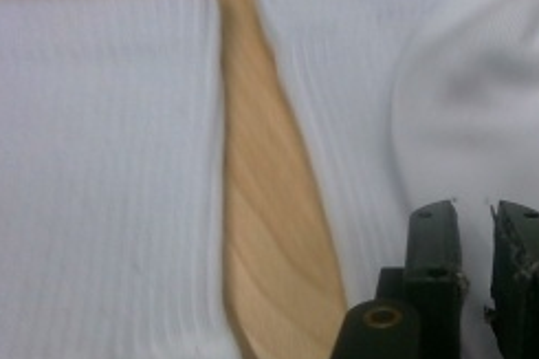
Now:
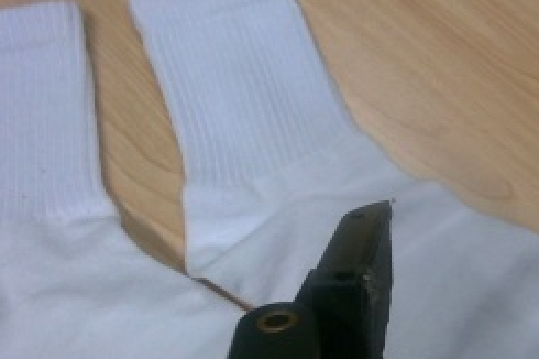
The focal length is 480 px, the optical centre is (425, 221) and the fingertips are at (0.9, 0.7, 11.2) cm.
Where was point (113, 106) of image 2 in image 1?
[248, 165]
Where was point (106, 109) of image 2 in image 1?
[239, 168]
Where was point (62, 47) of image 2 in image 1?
[188, 56]
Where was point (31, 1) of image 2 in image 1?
out of view
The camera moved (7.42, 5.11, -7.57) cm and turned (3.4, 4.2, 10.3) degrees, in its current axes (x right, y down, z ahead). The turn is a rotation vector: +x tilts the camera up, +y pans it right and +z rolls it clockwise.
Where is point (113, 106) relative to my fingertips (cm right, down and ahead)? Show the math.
In image 1: (248, 165)
Lens distortion: small
Corrected for the turn = (248, 165) rotated by (-3.4, -4.2, -10.3) degrees = (203, 229)
Disparity in y = 229 - 106 = 123 px
Pixels from centre = 229 - 221 = 8 px
Depth = (focal length * move down - pixels from centre * move ahead) / disparity = (480 * 5.11 - 8 * (-7.57)) / 123 = (2452.8 - (-60.56)) / 123 = 2513.36 / 123 = 20.4 cm
Right of the camera = (x - centre x) * depth / focal length = (113 - 425) * 20.4 / 480 = -13.3 cm
Down from the camera = (y - centre y) * depth / focal length = (106 - 221) * 20.4 / 480 = -4.9 cm
From the fingertips = (right, down, depth) - fingertips = (-13.3, -4.9, 20.4) - (0.9, 0.7, 11.2) = (-14.2, -5.6, 9.2) cm
Is that point where the fingertips would close? no
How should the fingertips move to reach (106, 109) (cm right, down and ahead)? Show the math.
In image 1: (239, 168)
Lens distortion: small
Corrected for the turn = (239, 168) rotated by (-3.4, -4.2, -10.3) degrees = (194, 234)
Disparity in y = 234 - 109 = 125 px
Pixels from centre = 234 - 221 = 13 px
Depth = (focal length * move down - pixels from centre * move ahead) / disparity = (480 * 5.11 - 13 * (-7.57)) / 125 = (2452.8 - (-98.41)) / 125 = 2551.21 / 125 = 20.4 cm
Right of the camera = (x - centre x) * depth / focal length = (106 - 425) * 20.4 / 480 = -13.6 cm
Down from the camera = (y - centre y) * depth / focal length = (109 - 221) * 20.4 / 480 = -4.8 cm
From the fingertips = (right, down, depth) - fingertips = (-13.6, -4.8, 20.4) - (0.9, 0.7, 11.2) = (-14.5, -5.5, 9.2) cm
Is that point where the fingertips would close? no
